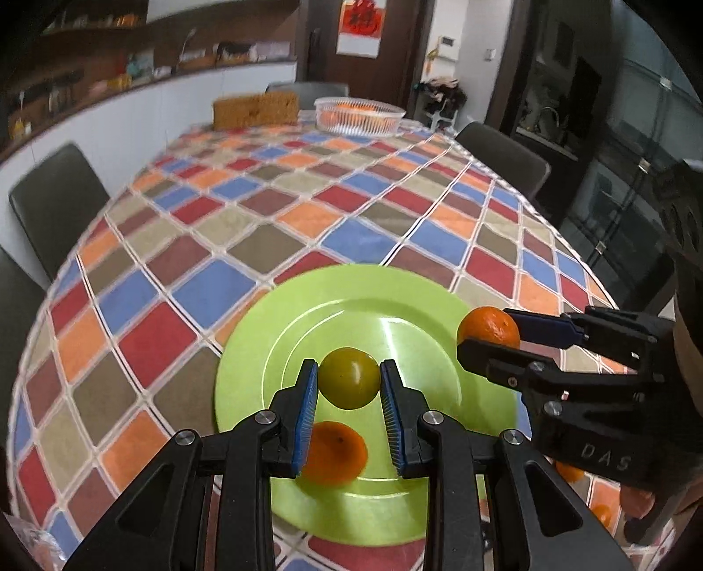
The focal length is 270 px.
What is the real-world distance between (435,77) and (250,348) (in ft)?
7.650

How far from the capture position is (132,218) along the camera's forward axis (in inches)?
11.96

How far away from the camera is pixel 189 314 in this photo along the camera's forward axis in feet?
0.697

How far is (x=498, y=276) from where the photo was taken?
0.968 ft

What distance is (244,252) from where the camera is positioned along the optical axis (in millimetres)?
271

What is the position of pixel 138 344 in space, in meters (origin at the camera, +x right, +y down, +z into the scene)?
(-0.185, 0.041, 0.183)

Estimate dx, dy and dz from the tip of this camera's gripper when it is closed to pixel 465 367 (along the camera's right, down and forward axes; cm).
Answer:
(6.2, 0.2, 0.1)

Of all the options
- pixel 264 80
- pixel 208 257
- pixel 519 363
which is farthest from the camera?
pixel 264 80

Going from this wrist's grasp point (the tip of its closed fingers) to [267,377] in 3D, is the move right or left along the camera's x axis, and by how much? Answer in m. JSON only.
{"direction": "left", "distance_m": 0.055}

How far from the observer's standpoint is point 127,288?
0.220m

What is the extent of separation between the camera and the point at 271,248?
0.280 meters

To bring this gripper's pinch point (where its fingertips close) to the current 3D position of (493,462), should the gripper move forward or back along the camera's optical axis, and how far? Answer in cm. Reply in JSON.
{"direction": "back", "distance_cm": 7.0}

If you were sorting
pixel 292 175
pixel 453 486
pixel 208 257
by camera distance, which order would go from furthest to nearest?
pixel 292 175, pixel 208 257, pixel 453 486

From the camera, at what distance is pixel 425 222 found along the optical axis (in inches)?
13.85

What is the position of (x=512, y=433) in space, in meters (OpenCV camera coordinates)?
(0.050, 0.041, 0.064)

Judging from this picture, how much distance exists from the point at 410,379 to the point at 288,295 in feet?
0.381

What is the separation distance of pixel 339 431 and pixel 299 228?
0.783 ft

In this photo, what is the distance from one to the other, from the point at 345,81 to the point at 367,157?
184.2cm

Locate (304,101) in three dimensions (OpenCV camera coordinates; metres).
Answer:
(-0.179, -0.797, 0.872)

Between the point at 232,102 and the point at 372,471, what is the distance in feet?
2.793

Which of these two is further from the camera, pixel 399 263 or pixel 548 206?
pixel 548 206

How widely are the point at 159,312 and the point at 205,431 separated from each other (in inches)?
4.90

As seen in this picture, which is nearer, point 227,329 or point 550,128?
point 227,329

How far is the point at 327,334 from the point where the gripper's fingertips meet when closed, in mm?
81

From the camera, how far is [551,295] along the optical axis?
0.949ft

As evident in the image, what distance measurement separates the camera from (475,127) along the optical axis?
0.649 m

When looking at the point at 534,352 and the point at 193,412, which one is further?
the point at 534,352
